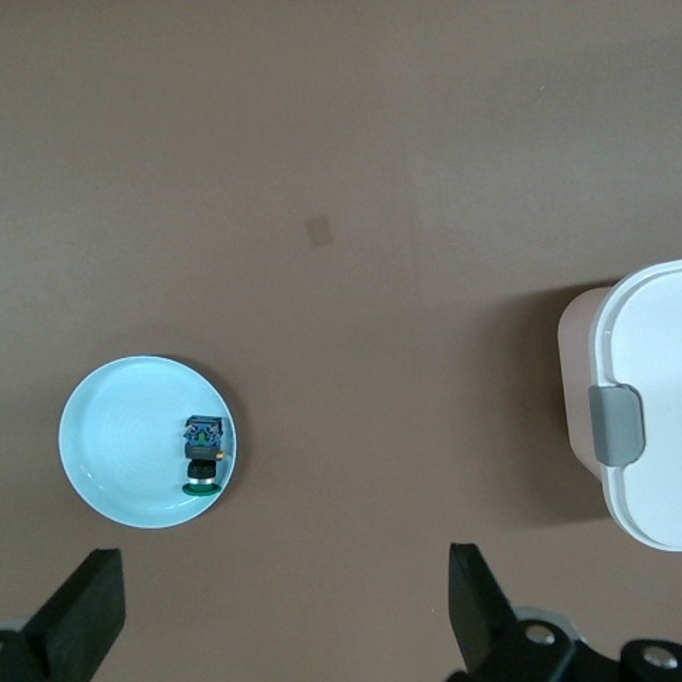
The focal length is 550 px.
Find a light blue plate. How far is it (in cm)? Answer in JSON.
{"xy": [125, 415], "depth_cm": 58.2}
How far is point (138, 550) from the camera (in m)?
0.602
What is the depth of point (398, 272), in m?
0.565
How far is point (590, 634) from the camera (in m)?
0.611
